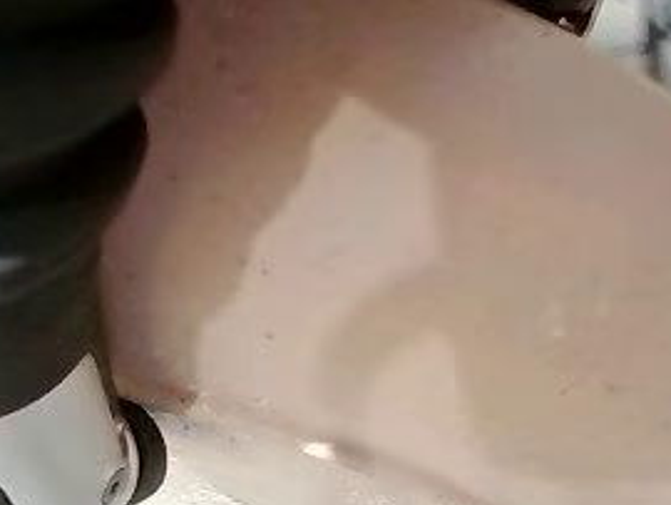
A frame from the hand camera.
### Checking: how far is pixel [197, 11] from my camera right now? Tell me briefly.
Approximately 8.7 cm.

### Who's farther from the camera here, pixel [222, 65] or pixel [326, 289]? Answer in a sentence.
Pixel [326, 289] is further.

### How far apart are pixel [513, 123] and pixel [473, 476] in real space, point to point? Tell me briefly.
About 6.3 cm.

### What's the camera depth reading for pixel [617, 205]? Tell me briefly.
Somewhere near 10.2 cm.

